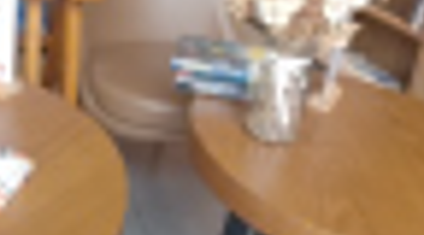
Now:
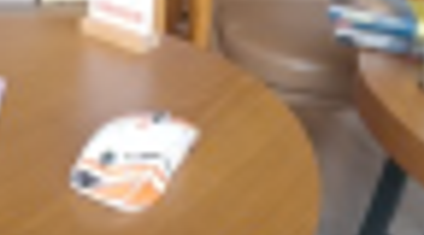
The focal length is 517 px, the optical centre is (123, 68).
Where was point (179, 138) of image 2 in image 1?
[17, 169]
